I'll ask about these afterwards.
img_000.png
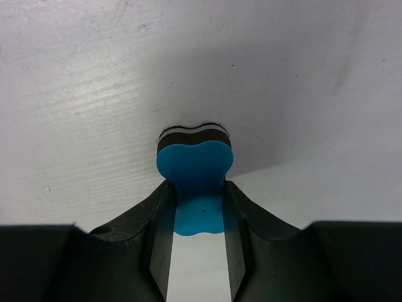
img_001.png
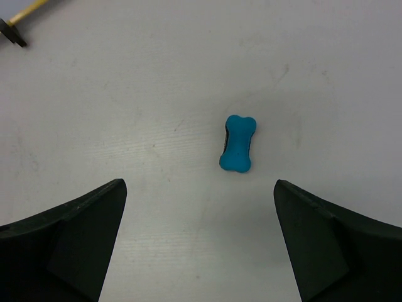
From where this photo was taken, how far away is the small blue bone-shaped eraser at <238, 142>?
307 mm.
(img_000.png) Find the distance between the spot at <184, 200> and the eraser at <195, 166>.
23 mm.
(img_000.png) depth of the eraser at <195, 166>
123 mm.
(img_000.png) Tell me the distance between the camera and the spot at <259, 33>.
106 mm.
